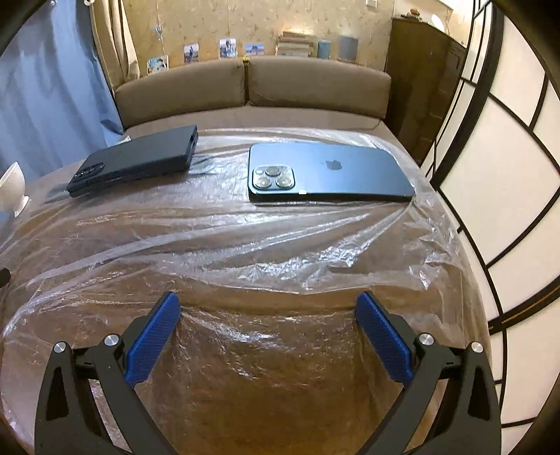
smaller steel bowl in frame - false
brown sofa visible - true
